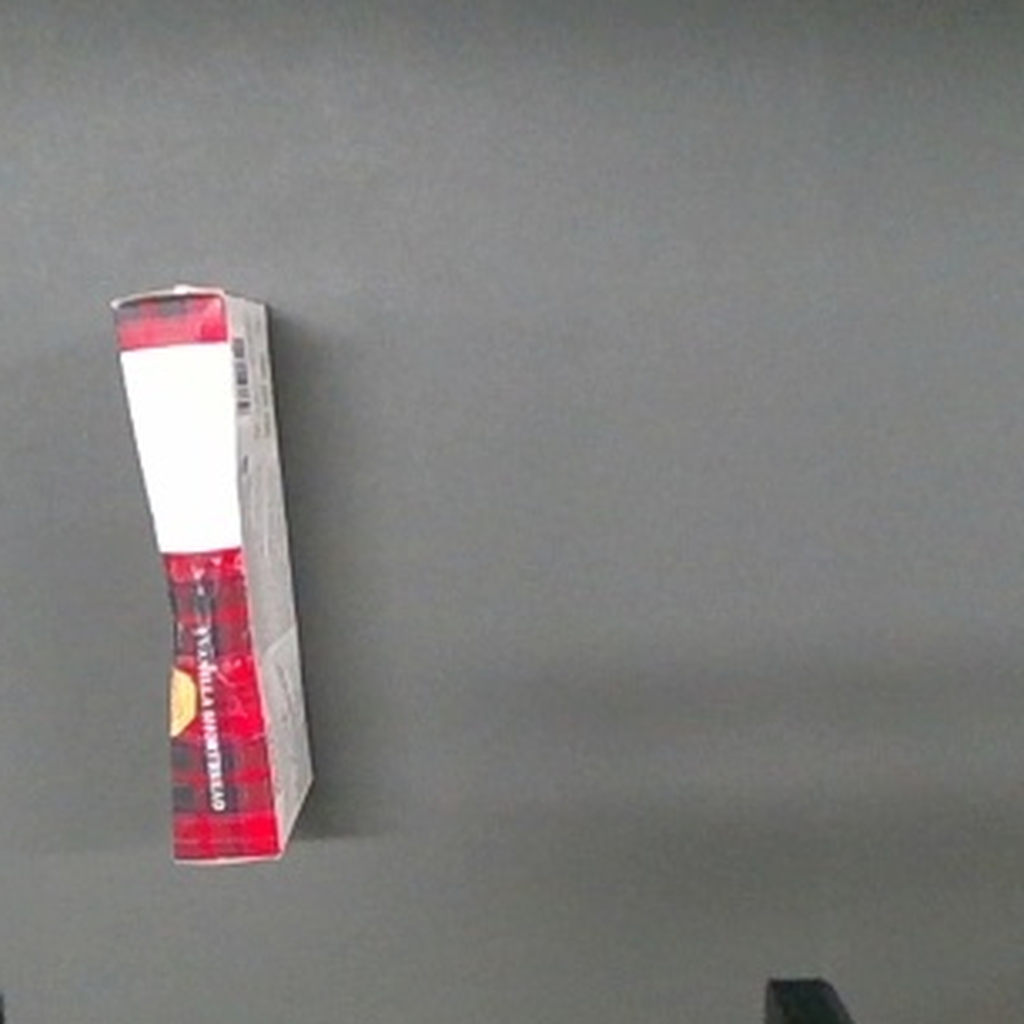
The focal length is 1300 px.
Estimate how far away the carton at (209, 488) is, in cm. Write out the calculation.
Physical size ≈ 21.1 cm
Opposite edges: (187, 287), (250, 863)
Apparent size = sqrt((250 - 187)^2 + (863 - 287)^2) = 579 px
Distance from the camera = focal length * physical size / apparent size = 1300 * 21.1 / 579 = 47.4 cm
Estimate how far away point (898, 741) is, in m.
0.56
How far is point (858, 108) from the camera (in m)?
0.51
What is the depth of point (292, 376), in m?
0.53
